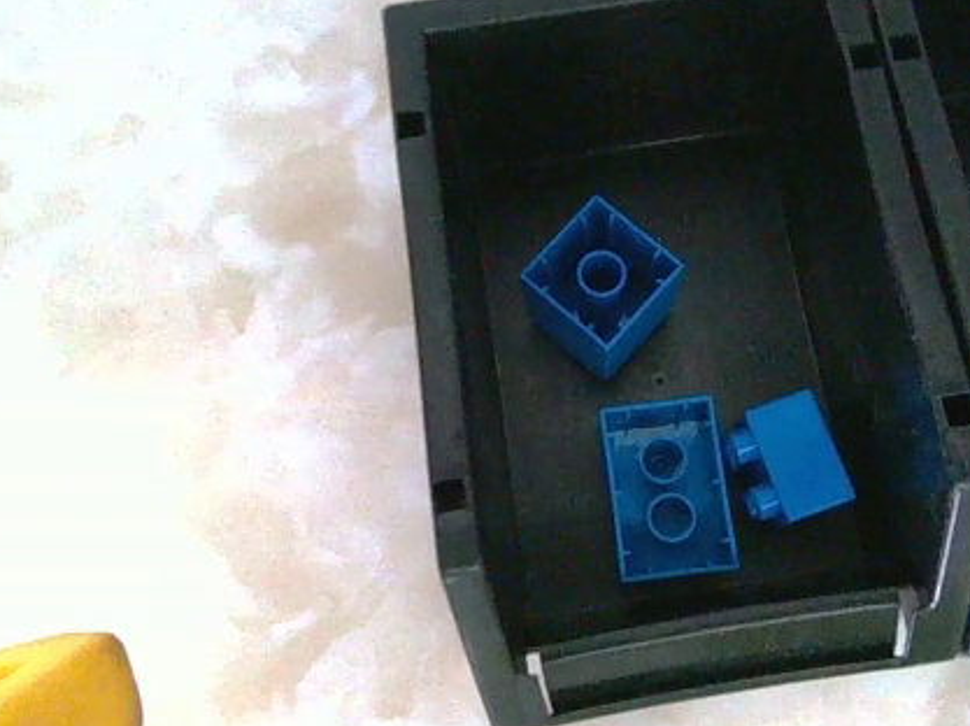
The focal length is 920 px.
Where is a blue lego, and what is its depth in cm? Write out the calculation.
Position in the image: (603, 280)
Edges: (554, 337), (647, 236)
Apparent size = sqrt((647 - 554)^2 + (337 - 236)^2) = 137 px
Actual size: about 3.9 cm
Depth = focal length * actual size / apparent size = 920 * 3.9 / 137 = 26.2 cm
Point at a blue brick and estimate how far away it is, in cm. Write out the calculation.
Position in the image: (778, 447)
Edges: (760, 405), (807, 515)
Apparent size = sqrt((807 - 760)^2 + (515 - 405)^2) = 120 px
Actual size: about 3.1 cm
Depth = focal length * actual size / apparent size = 920 * 3.1 / 120 = 23.8 cm
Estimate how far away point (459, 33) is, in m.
0.23
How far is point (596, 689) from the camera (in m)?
0.23
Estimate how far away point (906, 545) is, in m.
0.23
